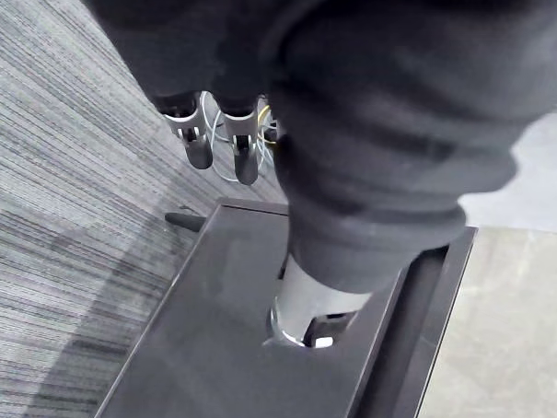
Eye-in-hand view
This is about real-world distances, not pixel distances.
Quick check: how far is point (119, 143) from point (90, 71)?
Approximately 13.3 cm.
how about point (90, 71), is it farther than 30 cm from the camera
Yes.
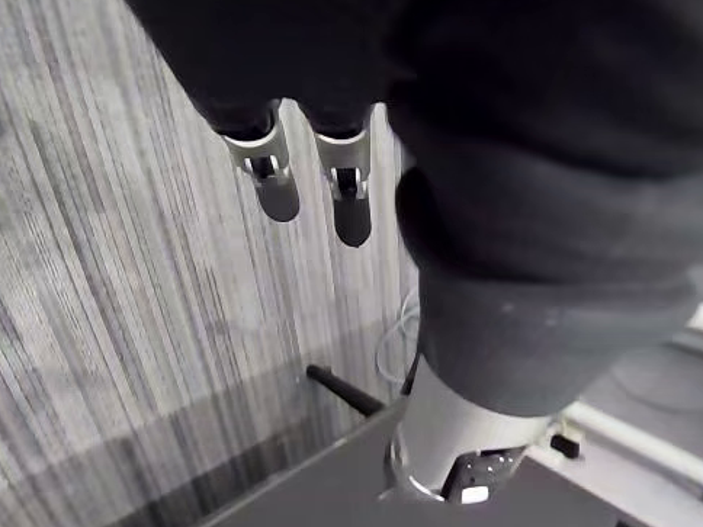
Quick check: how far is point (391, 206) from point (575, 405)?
Approximately 76.5 cm.
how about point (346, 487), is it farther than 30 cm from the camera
Yes.
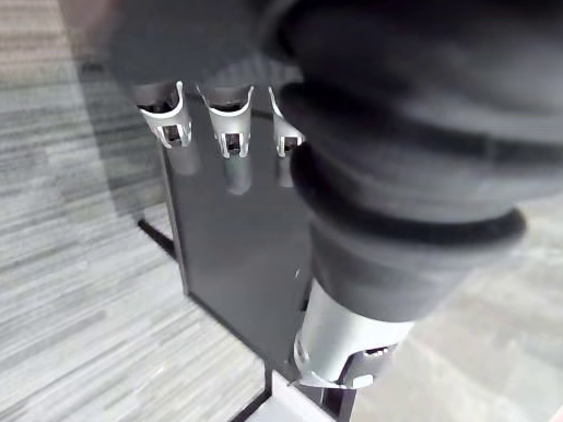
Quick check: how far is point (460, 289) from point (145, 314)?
Approximately 80.8 cm.
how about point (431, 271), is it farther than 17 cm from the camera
No.
